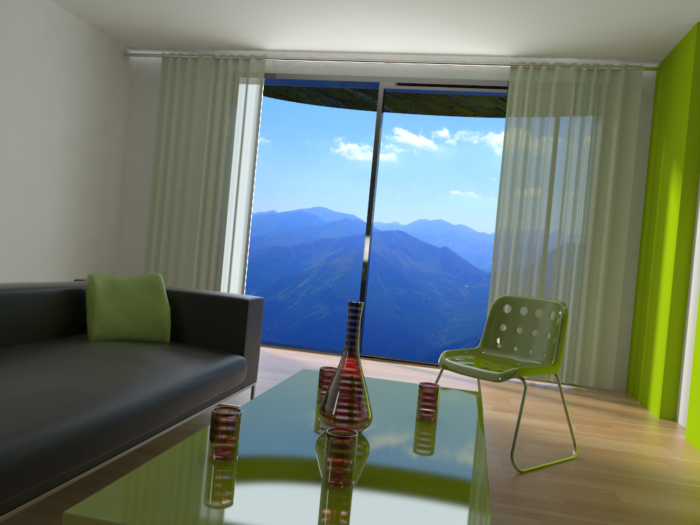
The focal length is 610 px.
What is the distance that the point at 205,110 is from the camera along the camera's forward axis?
550 cm

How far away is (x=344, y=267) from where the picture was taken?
1154 centimetres

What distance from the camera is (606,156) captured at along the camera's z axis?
15.9 ft

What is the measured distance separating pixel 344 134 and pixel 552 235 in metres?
7.19

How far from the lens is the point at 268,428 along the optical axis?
1.82m

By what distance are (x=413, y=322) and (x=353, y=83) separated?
22.0 ft

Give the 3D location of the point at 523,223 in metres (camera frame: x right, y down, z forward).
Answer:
(1.43, -0.32, 4.97)

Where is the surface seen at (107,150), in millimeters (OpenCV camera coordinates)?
(-2213, -1027, 5537)

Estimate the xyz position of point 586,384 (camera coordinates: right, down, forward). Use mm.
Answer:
(1895, 979, 4865)

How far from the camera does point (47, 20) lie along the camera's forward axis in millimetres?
4642

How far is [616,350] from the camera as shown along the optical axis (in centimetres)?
492

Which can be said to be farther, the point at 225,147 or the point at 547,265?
the point at 225,147

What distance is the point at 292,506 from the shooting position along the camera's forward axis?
1.28 m

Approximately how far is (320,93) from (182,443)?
10518 millimetres

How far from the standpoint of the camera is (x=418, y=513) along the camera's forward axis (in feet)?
4.26

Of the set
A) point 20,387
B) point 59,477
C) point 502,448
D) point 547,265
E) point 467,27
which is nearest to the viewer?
point 59,477

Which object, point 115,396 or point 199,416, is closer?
point 115,396

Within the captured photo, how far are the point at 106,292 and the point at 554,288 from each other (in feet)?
11.2

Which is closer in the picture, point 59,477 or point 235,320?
point 59,477

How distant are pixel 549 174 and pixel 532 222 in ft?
1.32

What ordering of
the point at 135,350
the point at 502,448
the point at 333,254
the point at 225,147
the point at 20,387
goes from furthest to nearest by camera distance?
the point at 333,254
the point at 225,147
the point at 502,448
the point at 135,350
the point at 20,387

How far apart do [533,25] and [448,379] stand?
2.68m

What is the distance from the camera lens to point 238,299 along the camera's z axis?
3092mm
